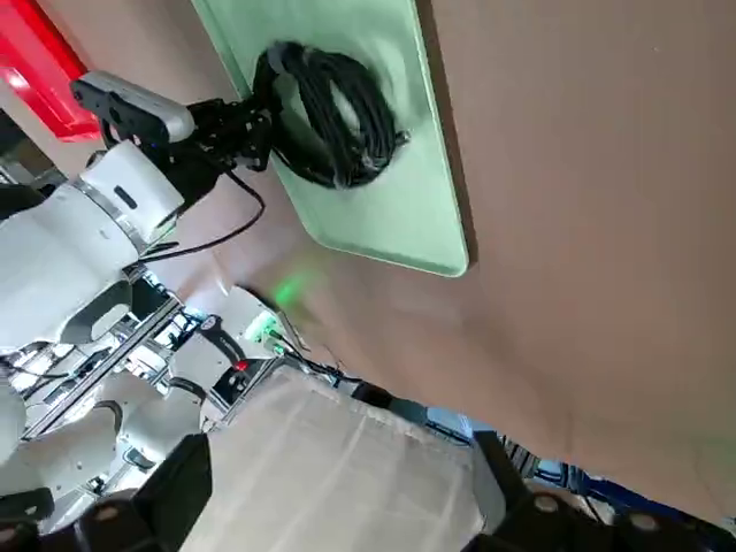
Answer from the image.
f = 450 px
Query: Nearer to camera: the surface at (451, 92), or the surface at (38, 75)?
Result: the surface at (451, 92)
Query: Need to know the nearer one: the surface at (73, 196) or the surface at (630, 90).
Result: the surface at (630, 90)
Query: Who is nearer to the camera, the surface at (99, 265) or the surface at (312, 174)?
Result: the surface at (99, 265)
